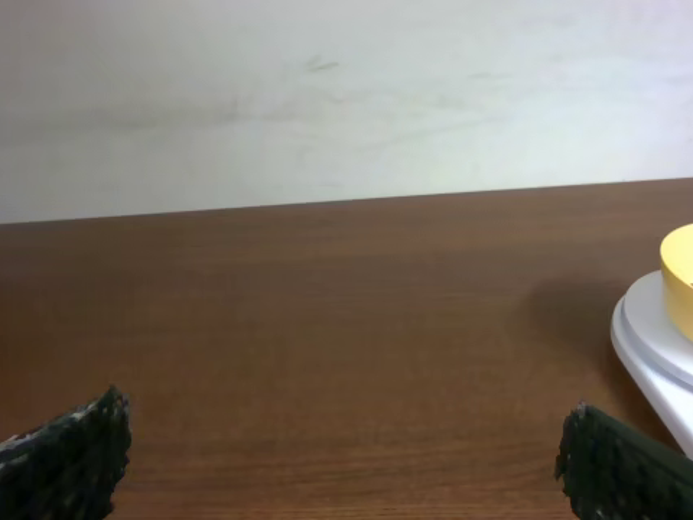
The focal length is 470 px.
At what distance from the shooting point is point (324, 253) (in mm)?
506

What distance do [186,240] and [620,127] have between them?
54.4cm

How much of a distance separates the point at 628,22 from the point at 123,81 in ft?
1.91

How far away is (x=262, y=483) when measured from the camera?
0.27 metres

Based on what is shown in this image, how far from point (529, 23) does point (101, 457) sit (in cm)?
57.7

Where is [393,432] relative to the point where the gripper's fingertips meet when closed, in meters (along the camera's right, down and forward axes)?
(0.029, 0.075, 0.201)

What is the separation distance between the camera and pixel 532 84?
0.55 metres

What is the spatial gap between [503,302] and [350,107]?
0.995ft

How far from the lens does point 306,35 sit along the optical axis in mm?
527

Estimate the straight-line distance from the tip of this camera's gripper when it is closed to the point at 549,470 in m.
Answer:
0.22

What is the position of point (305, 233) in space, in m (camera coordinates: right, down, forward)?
(-0.048, -0.031, 0.551)

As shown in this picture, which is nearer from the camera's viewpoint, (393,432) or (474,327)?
(393,432)

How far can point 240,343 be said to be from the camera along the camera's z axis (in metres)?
0.39

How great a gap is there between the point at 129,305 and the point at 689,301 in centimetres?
44.8

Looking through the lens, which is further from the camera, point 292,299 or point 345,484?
point 292,299

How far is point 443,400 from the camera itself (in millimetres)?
314

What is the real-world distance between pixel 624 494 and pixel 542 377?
265mm

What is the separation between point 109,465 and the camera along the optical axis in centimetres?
8.8

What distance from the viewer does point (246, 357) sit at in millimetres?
371

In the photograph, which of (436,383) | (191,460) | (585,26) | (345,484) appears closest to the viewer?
(345,484)

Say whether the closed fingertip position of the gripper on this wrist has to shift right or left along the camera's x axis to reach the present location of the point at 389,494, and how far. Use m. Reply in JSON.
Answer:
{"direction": "right", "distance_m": 0.023}

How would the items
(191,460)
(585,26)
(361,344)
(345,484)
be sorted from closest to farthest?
1. (345,484)
2. (191,460)
3. (361,344)
4. (585,26)

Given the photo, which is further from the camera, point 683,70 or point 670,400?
point 683,70

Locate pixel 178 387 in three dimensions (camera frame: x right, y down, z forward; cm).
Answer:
(-12.5, 9.5, 34.9)

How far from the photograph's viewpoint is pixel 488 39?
0.52 meters

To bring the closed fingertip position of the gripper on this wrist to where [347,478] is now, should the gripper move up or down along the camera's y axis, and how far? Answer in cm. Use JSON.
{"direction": "down", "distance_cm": 9.3}

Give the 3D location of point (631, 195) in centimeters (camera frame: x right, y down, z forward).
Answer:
(34.8, -7.8, 56.4)
